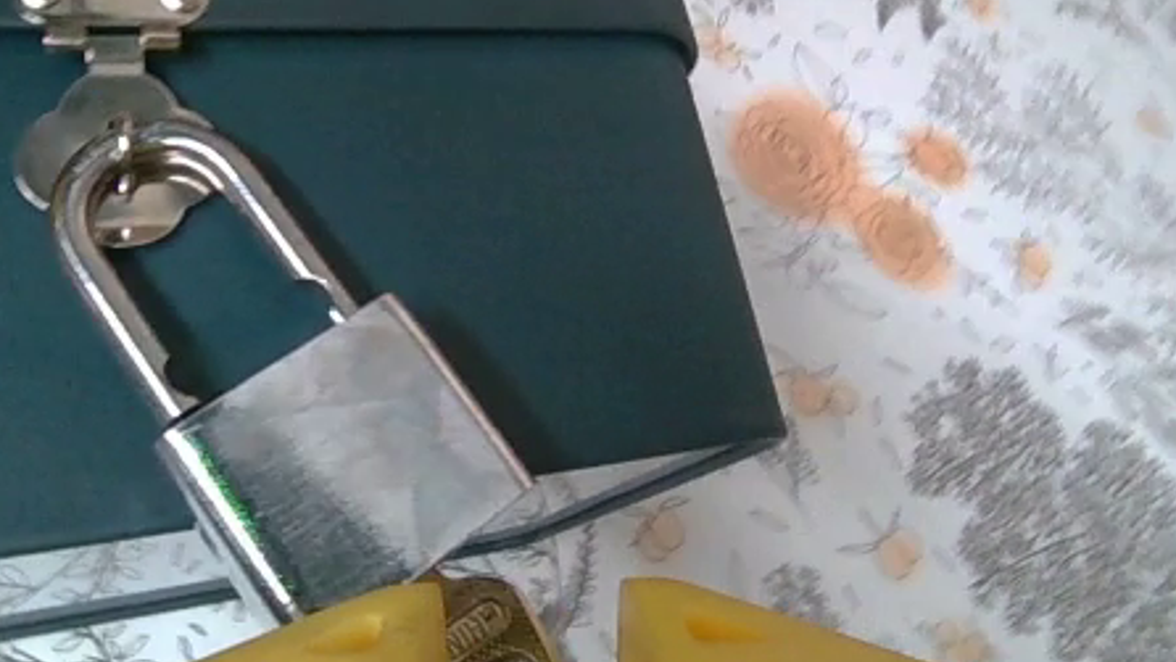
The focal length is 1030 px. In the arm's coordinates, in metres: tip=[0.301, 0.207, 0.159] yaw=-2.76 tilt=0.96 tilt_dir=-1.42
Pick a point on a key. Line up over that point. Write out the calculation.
Key: pixel (504, 660)
Where the gripper would land: (515, 636)
Error right in the picture ≈ -0.001 m
Error up in the picture ≈ -0.002 m
Picture right, in the arm's axes = (cos(yaw), sin(yaw)) = (cos(-2.76), sin(-2.76)) = (-0.928, -0.372)
Picture up, in the arm's axes = (-sin(yaw), cos(yaw)) = (0.372, -0.928)
Move = error right × picture right + error up × picture up = -0.001 × (-0.928, -0.372) + (-0.002) × (0.372, -0.928) = (0.000, 0.002) m
Target = tip + move = (0.301, 0.207) + (0.000, 0.002) = (0.301, 0.209) m
Distance to move = √(0.000² + 0.002²) = 0.002 m
Lined up already (within 0.02 m)? 0.002 < 0.02, so yes
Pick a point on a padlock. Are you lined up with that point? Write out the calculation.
Padlock: pixel (346, 462)
Where the gripper would land: (515, 636)
Error right in the picture ≈ -0.017 m
Error up in the picture ≈ 0.017 m
Picture right, in the arm's axes = (cos(yaw), sin(yaw)) = (cos(-2.76), sin(-2.76)) = (-0.928, -0.372)
Picture up, in the arm's axes = (-sin(yaw), cos(yaw)) = (0.372, -0.928)
Move = error right × picture right + error up × picture up = -0.017 × (-0.928, -0.372) + 0.017 × (0.372, -0.928) = (0.022, -0.009) m
Target = tip + move = (0.301, 0.207) + (0.022, -0.009) = (0.323, 0.198) m
Distance to move = √(0.022² + (-0.009)²) = 0.024 m
Lined up (within 0.02 m)? 0.024 ≥ 0.02, so no
